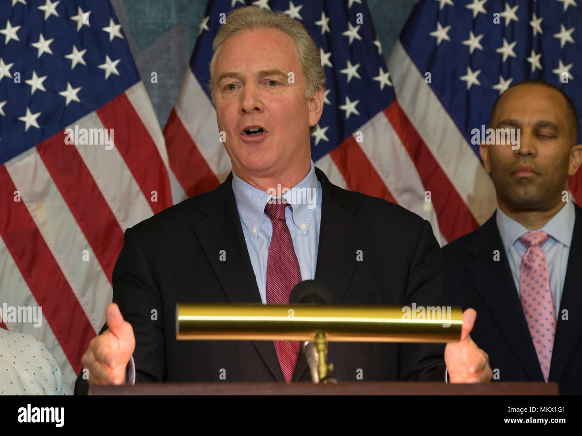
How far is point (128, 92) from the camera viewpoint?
394cm

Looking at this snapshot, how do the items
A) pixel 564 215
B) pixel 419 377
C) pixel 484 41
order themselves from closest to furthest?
pixel 419 377, pixel 564 215, pixel 484 41

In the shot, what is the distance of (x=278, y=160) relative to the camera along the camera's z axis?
2.62 m

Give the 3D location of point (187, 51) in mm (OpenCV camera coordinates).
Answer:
(-597, -958, 4438)

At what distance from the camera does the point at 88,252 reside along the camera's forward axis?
150 inches

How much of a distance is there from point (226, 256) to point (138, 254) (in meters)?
0.29

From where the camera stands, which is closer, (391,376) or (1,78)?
(391,376)

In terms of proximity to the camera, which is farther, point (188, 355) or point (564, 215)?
point (564, 215)

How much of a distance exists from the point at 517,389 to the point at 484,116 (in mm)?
3118

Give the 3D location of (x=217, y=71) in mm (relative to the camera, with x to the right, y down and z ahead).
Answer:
(-259, -514, 2697)

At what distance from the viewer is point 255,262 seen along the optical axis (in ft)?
8.07

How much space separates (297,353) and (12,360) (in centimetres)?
123

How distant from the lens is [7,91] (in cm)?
386

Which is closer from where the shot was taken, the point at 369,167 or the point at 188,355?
the point at 188,355

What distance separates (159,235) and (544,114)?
2.00m

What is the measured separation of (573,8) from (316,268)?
2724 mm

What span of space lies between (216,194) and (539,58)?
2357 mm

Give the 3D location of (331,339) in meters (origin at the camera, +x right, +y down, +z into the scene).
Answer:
(0.07, 0.22, 1.37)

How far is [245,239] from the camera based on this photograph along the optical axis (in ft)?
8.17

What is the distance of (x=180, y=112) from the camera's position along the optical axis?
4.01 m

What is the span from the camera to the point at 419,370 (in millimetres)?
2283

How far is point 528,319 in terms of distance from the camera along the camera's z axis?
3.36 m

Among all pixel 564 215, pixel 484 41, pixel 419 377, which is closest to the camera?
pixel 419 377
